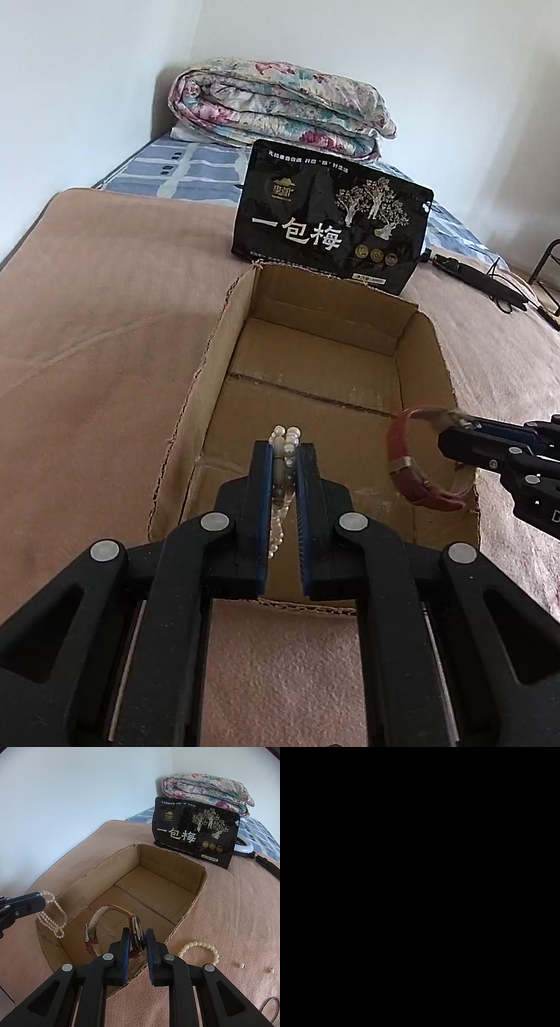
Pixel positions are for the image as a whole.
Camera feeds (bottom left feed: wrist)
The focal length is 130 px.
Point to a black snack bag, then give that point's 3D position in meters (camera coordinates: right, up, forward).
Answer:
[195, 831], at (0.143, 0.146, 0.302)

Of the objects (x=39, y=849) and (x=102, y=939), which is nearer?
(x=102, y=939)

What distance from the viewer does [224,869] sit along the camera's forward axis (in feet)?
0.974

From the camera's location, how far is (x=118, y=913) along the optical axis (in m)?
0.229

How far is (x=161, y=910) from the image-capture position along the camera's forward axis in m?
0.225

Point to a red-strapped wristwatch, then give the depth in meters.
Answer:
(136, 932), 0.107 meters

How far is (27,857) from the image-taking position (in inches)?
11.99

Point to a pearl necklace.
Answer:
[53,919]

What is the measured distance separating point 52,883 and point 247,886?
20.39 inches

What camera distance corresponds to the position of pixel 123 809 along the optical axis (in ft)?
2.118

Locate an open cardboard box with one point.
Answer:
[197, 893]

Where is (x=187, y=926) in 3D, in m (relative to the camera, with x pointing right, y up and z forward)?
(0.078, -0.063, 0.202)

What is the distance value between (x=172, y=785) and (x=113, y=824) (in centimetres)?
69.1

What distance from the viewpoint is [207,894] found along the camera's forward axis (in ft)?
0.801

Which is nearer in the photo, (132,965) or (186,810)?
(132,965)

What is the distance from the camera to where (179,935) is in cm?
19.3

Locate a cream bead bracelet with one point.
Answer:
(199, 951)

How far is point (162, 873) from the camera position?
27.7 centimetres

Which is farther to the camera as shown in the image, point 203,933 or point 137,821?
point 137,821

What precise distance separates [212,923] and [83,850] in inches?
17.34

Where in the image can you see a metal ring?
(270,1003)

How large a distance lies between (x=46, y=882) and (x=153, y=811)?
2.485 ft

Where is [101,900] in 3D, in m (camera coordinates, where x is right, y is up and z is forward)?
(-0.076, -0.026, 0.255)
